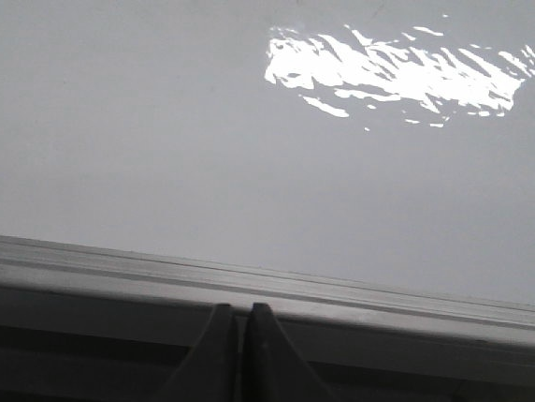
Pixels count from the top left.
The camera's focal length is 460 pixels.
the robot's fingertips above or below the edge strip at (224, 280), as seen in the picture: below
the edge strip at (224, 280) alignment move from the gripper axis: 0.007 meters left, 0.027 meters down
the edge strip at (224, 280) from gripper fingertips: 0.080 meters
